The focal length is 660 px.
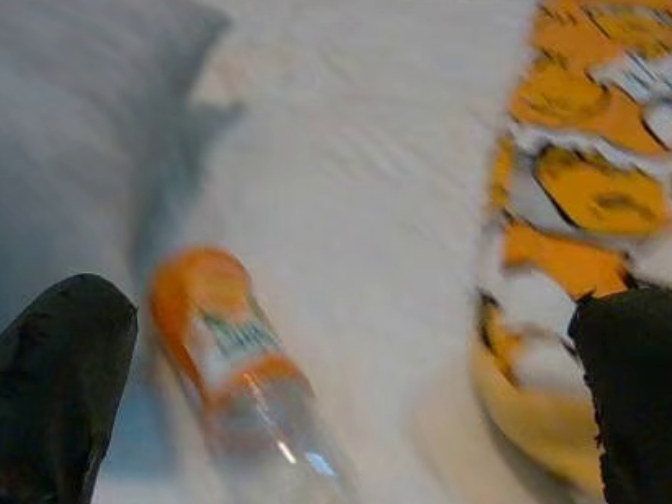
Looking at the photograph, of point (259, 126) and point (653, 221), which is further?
point (259, 126)

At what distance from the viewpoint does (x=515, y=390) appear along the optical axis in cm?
29.2

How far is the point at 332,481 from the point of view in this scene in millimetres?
285

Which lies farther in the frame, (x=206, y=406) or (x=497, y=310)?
(x=497, y=310)

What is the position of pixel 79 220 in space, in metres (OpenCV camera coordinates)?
(-0.107, -0.013, 0.273)

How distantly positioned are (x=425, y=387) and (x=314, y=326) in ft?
0.244

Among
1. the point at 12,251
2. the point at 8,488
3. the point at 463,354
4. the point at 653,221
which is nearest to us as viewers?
the point at 8,488

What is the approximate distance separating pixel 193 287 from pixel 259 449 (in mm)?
85

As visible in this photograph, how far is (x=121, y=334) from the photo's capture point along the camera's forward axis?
96mm

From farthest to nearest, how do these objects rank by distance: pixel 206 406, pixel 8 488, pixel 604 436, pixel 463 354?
pixel 463 354 → pixel 206 406 → pixel 604 436 → pixel 8 488

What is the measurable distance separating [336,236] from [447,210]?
0.091 meters

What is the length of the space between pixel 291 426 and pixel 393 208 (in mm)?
244

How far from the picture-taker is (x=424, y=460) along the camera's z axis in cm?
31.2

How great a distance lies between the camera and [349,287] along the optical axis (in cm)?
41.6

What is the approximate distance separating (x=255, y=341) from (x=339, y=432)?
2.46 inches

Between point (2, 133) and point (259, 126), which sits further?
point (259, 126)

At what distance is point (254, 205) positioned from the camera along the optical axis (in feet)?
1.621

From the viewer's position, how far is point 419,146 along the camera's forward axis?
58.6cm

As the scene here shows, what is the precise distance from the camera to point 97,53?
14.38 inches

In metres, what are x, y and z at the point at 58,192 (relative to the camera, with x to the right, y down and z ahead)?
(-0.116, -0.025, 0.273)

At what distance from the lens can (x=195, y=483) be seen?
29.6cm

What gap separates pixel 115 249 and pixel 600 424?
0.769 feet

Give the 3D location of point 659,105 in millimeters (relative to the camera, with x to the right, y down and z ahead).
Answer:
(318, -144, 666)
